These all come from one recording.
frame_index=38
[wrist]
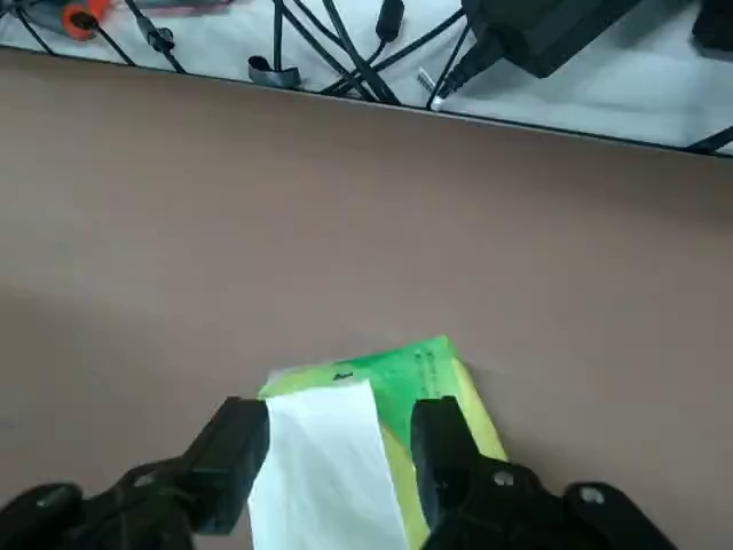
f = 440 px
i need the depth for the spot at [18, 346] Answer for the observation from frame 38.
12.4 inches.
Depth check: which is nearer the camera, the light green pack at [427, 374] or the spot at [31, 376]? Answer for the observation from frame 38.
The light green pack at [427, 374].
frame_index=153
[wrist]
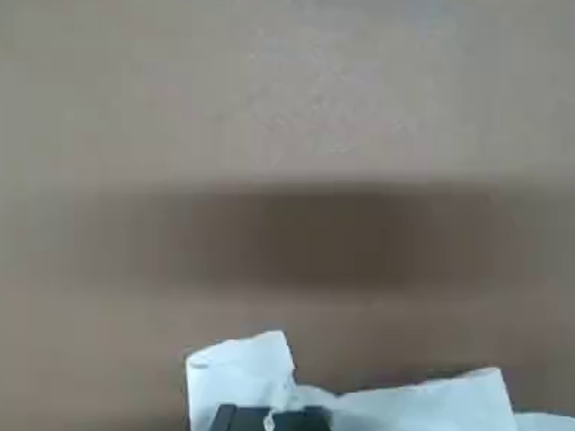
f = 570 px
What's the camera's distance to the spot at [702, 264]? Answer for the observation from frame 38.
9.1 inches.
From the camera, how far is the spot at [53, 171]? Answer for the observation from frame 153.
6.7 inches.
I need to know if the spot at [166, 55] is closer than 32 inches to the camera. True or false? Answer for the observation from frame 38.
True.
